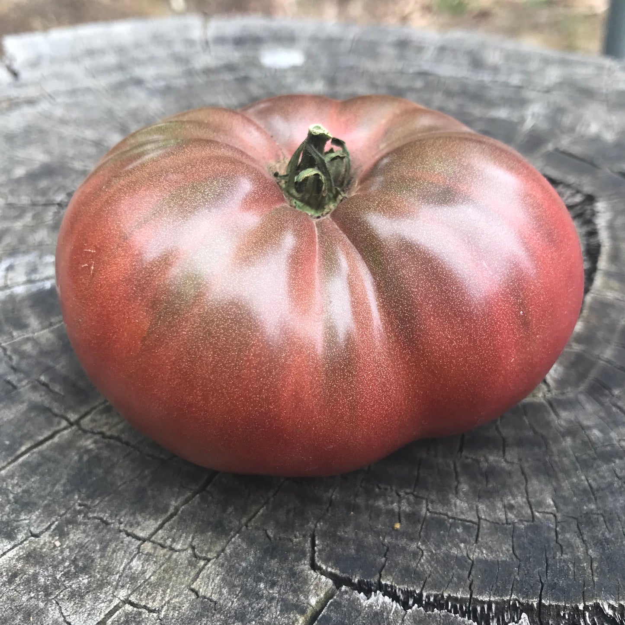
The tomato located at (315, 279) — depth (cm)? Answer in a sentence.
From where the picture was taken, the tomato located at (315, 279) is about 19.8 centimeters away.
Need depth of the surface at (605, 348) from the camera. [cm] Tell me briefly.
The depth of the surface at (605, 348) is 25.1 centimeters.
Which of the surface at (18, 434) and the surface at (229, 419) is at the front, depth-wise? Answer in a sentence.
Out of the surface at (18, 434) and the surface at (229, 419), closest to the camera is the surface at (229, 419).
